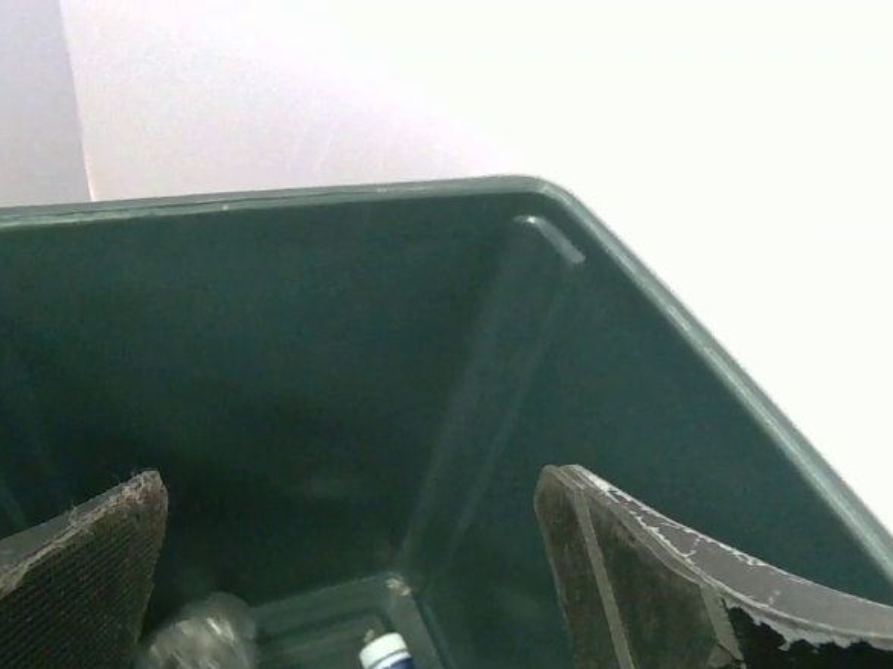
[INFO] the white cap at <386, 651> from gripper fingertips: 288 mm
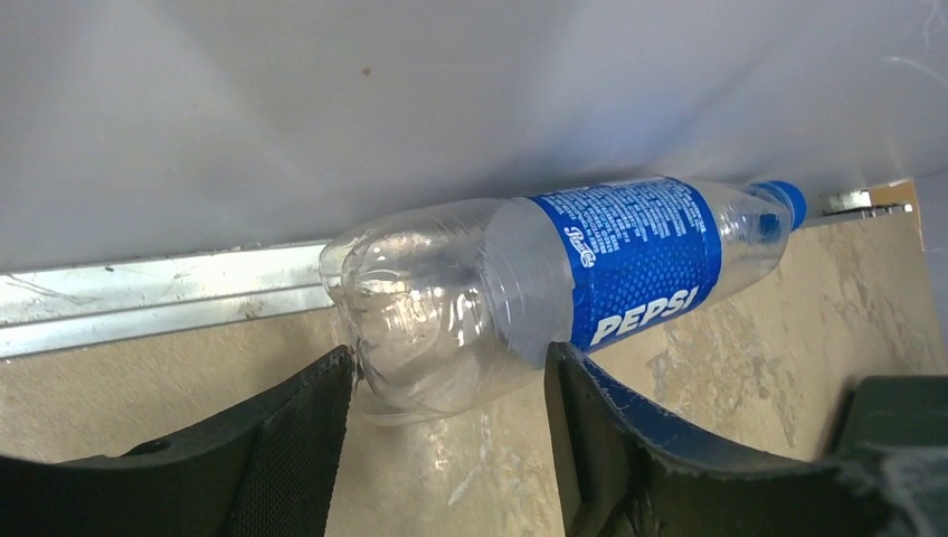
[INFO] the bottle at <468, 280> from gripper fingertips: 24 mm
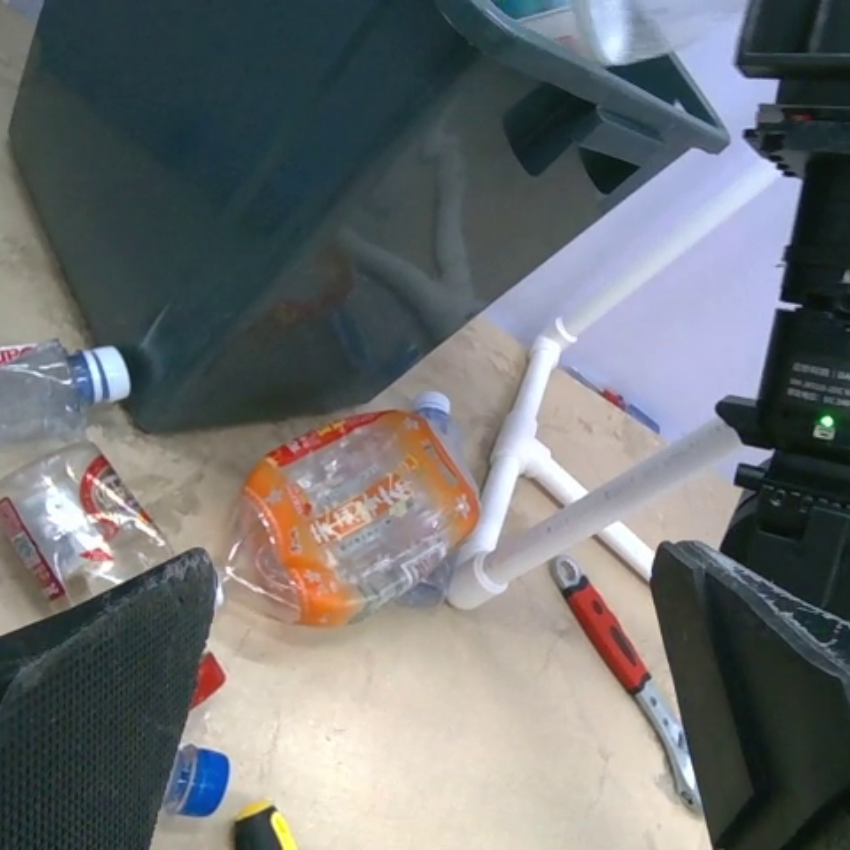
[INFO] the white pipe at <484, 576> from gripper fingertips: 420 mm
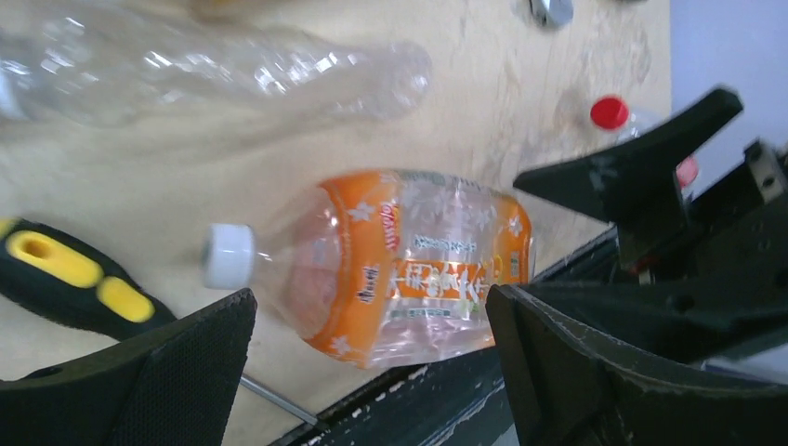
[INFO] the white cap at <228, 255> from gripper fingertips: 74 mm
